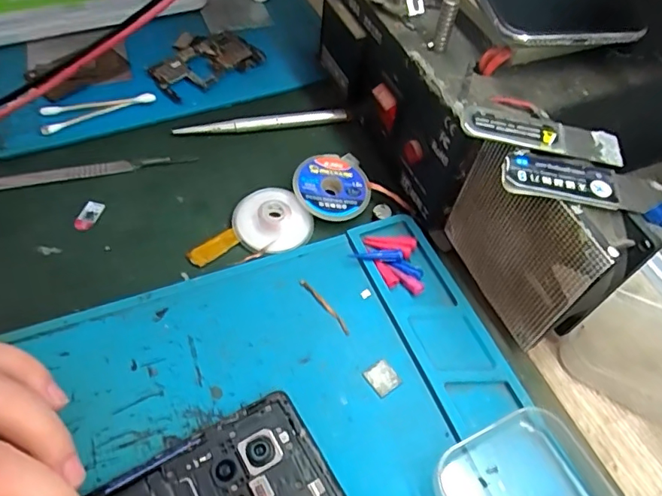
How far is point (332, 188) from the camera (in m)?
0.300
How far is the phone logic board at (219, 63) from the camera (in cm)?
36.5
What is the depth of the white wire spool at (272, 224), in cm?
28.9
